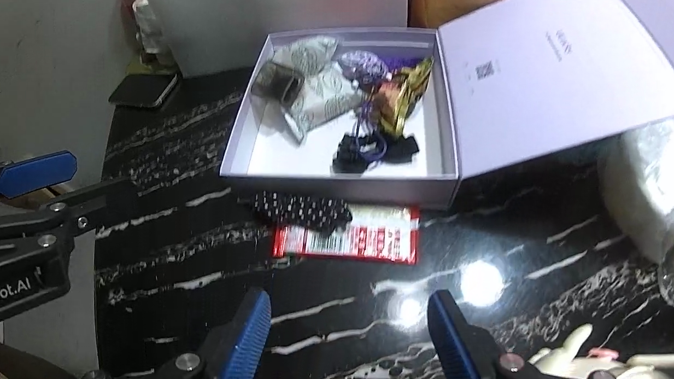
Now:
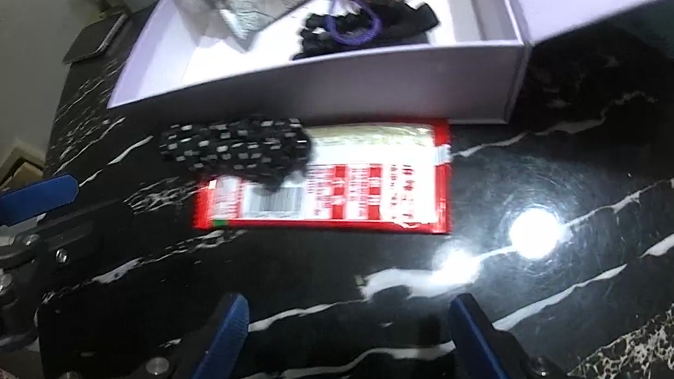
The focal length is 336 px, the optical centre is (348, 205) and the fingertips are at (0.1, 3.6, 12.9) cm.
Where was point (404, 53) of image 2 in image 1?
[397, 178]
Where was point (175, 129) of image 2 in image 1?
[266, 195]
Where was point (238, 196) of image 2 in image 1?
[303, 239]
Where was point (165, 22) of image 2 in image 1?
[245, 114]
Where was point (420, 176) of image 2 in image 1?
[403, 235]
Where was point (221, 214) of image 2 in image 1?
[292, 248]
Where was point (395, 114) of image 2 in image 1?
[391, 201]
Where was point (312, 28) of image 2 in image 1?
[346, 145]
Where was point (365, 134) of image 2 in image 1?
[376, 212]
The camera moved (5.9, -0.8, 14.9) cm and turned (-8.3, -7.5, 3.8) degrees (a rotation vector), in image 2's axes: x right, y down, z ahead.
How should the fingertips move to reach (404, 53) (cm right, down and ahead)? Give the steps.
Same point in image 1: (397, 178)
Lens distortion: too large to triangulate
Depth by eye ≈ 11.8 cm
Right of the camera ≈ 2.1 cm
Down from the camera ≈ -5.8 cm
Offset = (right, down, depth) − fingertips = (2.1, -5.8, 11.8) − (0.1, 3.6, 12.9) = (2.0, -9.4, -1.1) cm
Between the fingers? no
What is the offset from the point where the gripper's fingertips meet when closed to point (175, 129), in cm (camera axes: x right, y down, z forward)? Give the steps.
Same point in image 1: (266, 195)
Lens distortion: too large to triangulate
Depth by eye ≈ 17.1 cm
Right of the camera ≈ -9.9 cm
Down from the camera ≈ -4.4 cm
Offset = (right, down, depth) − fingertips = (-9.9, -4.4, 17.1) − (0.1, 3.6, 12.9) = (-10.0, -8.0, 4.2) cm
Between the fingers? no
